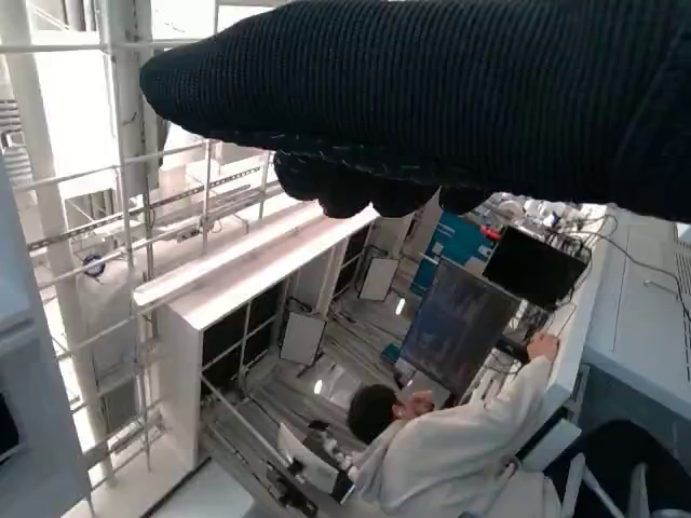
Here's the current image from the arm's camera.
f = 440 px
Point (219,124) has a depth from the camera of 3 inches.
